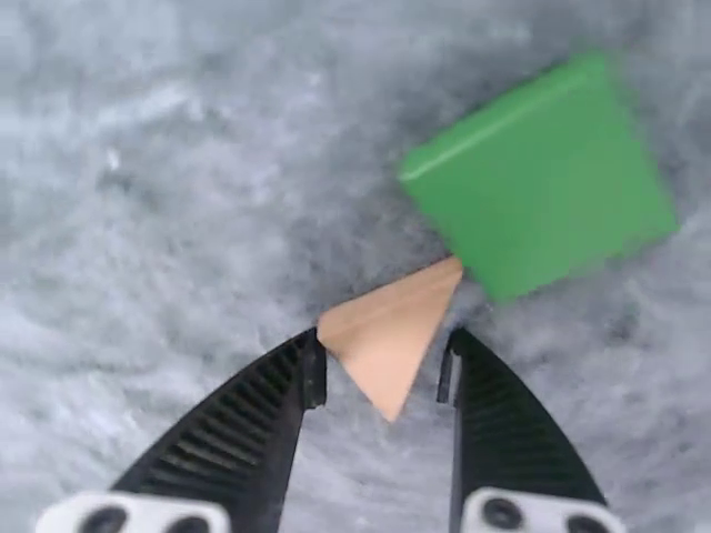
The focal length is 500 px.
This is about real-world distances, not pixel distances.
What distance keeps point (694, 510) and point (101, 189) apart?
18.6 centimetres

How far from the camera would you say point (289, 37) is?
0.082m

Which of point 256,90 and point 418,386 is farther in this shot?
point 418,386

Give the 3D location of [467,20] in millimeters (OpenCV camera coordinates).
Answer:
(16, -39, 79)

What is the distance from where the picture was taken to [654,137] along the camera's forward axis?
8.9cm

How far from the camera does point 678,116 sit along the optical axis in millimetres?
87

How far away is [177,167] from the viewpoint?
96mm

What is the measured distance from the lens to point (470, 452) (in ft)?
0.289

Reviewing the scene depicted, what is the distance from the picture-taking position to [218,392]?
0.099 m

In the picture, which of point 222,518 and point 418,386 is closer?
point 222,518

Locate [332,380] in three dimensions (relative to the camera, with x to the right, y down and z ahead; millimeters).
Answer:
(-9, 29, 128)

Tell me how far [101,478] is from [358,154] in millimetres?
135

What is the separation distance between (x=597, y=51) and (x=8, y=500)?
0.213 meters

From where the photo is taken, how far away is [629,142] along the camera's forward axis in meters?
0.081

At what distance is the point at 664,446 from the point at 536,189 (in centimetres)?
9.7

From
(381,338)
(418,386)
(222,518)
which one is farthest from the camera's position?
(418,386)

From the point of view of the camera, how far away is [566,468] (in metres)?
0.085

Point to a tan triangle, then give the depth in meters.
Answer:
[389, 328], 0.106 meters

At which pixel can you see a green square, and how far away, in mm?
[539, 179], 85 mm
